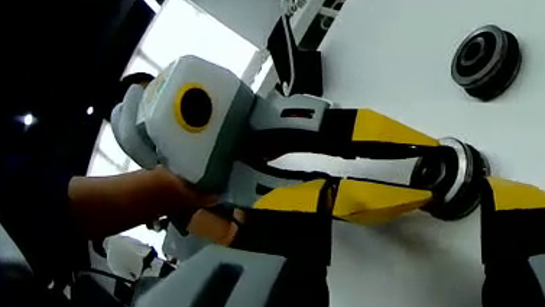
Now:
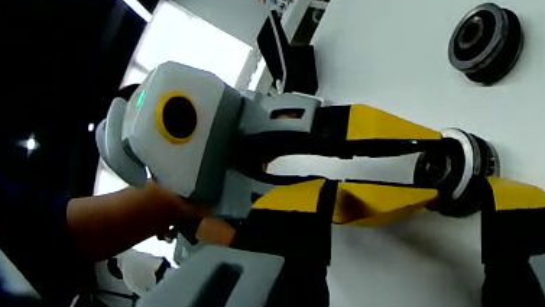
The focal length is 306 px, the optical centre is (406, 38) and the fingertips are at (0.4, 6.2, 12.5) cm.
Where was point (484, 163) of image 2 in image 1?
[476, 171]
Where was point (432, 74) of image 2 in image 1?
[434, 87]
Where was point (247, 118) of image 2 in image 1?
[259, 114]
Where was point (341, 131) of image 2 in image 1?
[347, 132]
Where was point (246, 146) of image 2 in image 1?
[255, 141]
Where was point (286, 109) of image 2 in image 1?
[297, 109]
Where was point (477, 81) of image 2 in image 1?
[475, 97]
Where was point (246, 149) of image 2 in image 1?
[255, 143]
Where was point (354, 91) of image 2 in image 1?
[359, 98]
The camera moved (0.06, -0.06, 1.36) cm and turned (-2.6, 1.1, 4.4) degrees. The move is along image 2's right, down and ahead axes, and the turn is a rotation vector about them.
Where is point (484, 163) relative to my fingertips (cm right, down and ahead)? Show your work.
Match in image 1: (476, 171)
Lens distortion: too large to triangulate
Estimated depth: about 12.3 cm
Right of the camera: about 3.4 cm
Down from the camera: about 5.4 cm
From the fingertips = (right, down, depth) - fingertips = (3.4, 5.4, 12.3) - (0.4, 6.2, 12.5) = (3.0, -0.8, -0.2) cm
Is that point where the fingertips would close? maybe
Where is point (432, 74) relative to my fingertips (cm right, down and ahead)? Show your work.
Match in image 1: (434, 87)
Lens distortion: small
Without the rotation = (434, 87) rotated by (2.6, -1.1, -4.4) degrees = (431, 71)
Disparity in y = 71 - 74 = -3 px, too small to triangulate
Estimated depth: about 21.3 cm
Right of the camera = (x - centre x) * depth / focal length = (432 - 406) * 21.3 / 306 = 1.8 cm
Down from the camera = (y - centre y) * depth / focal length = (74 - 38) * 21.3 / 306 = 2.5 cm
From the fingertips = (right, down, depth) - fingertips = (1.8, 2.5, 21.3) - (0.4, 6.2, 12.5) = (1.4, -3.7, 8.8) cm
Is that point where the fingertips would close? no
